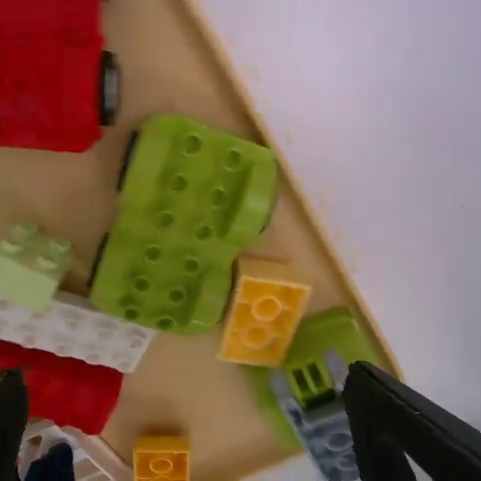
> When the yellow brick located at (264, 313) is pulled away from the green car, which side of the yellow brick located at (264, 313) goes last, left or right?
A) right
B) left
B) left
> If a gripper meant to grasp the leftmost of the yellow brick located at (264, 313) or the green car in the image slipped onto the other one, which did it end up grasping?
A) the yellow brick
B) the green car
A) the yellow brick
